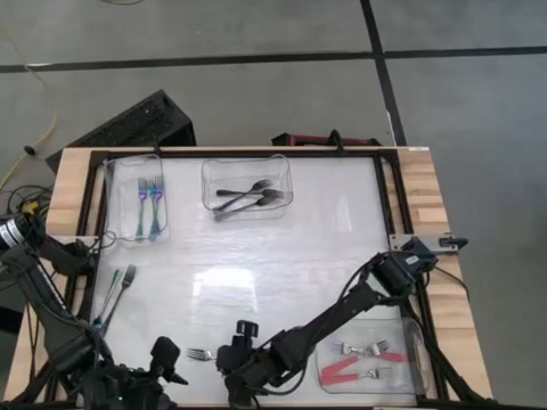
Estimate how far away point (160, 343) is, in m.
0.684
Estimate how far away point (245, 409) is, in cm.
78.2
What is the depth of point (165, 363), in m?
0.680
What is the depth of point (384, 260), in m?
0.698
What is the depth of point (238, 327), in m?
0.843
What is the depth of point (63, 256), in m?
0.845
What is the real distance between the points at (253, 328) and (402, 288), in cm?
34.9
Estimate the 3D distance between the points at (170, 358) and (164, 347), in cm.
2.1
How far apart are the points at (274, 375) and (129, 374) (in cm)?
26.7
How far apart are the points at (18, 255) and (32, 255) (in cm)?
2.0
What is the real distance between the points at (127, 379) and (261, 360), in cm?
25.1
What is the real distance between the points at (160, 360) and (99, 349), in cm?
13.9
